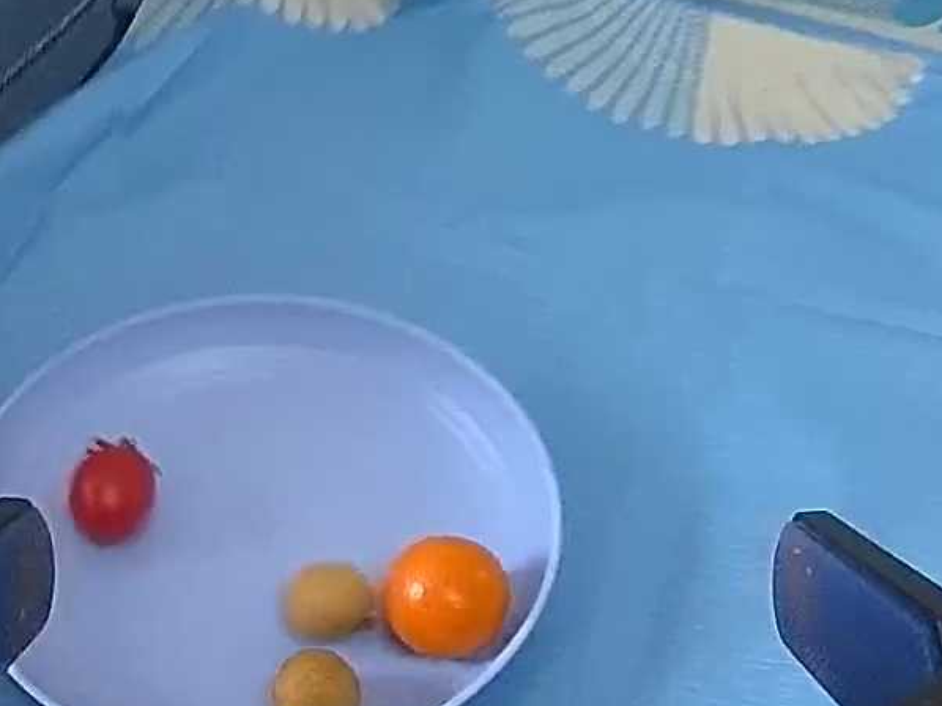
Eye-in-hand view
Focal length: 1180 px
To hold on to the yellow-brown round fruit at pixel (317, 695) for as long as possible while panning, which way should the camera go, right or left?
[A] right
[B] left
[B] left
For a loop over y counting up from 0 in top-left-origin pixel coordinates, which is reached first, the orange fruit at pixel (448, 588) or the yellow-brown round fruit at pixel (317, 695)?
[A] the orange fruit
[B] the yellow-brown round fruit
[A] the orange fruit
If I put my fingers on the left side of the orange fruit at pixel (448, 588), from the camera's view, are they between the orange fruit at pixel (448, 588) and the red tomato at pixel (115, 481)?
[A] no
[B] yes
[B] yes
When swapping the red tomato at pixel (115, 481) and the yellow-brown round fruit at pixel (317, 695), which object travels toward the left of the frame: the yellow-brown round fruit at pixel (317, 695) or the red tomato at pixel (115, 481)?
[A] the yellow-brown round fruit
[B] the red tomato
[A] the yellow-brown round fruit
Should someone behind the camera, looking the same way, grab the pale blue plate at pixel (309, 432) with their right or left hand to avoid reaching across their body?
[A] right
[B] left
[B] left
